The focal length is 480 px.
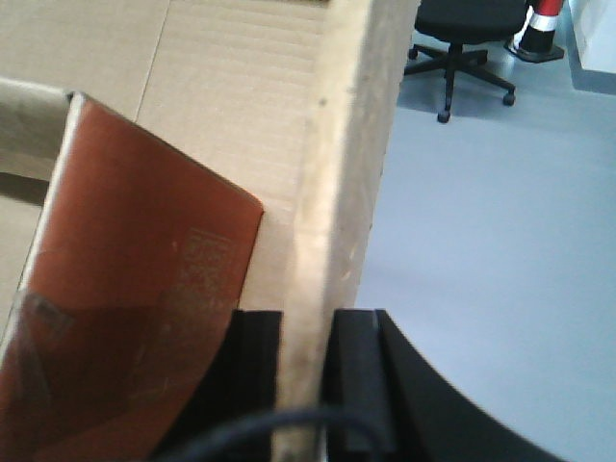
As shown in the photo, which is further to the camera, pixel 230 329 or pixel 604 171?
pixel 604 171

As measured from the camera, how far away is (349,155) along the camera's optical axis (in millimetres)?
111

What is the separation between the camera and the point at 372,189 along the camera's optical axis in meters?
0.183

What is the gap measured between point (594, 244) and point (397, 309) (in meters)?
0.581

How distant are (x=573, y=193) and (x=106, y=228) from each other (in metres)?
1.531

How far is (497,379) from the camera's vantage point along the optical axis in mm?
1125

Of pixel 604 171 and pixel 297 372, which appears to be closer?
pixel 297 372

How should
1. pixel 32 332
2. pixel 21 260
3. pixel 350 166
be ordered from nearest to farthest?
pixel 350 166 → pixel 32 332 → pixel 21 260

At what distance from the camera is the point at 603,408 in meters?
1.080

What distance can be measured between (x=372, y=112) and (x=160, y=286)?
0.115m

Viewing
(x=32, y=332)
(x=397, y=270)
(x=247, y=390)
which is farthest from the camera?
(x=397, y=270)

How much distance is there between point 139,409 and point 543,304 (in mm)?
1239

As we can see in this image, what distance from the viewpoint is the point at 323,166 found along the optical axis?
10.3 centimetres

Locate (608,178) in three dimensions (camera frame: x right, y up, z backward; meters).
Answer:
(0.919, 0.116, -1.461)

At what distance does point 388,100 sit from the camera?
0.591 ft

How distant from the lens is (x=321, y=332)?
0.097m

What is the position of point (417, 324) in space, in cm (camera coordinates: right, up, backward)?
(27.9, -27.5, -120.8)

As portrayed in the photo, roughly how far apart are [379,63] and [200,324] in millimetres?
158

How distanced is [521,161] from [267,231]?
4.699 feet

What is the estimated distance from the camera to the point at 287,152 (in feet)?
0.923

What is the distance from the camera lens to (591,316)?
1201 mm

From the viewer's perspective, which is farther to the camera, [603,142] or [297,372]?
[603,142]

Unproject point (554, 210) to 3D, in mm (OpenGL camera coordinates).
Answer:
(721, 18, -1395)
